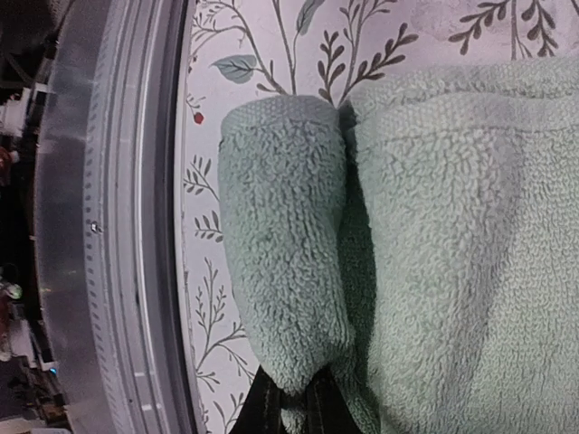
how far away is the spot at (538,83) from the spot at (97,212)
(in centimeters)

28.3 centimeters.

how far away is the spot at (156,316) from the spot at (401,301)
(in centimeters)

17.2 centimeters.

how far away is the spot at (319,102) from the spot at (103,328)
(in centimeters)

26.7 centimeters.

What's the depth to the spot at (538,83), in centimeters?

5.4 centimeters.

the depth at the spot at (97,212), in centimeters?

22.4 centimeters.

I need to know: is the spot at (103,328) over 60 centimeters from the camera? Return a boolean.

False

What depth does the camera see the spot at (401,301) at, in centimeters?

6.2 centimeters.

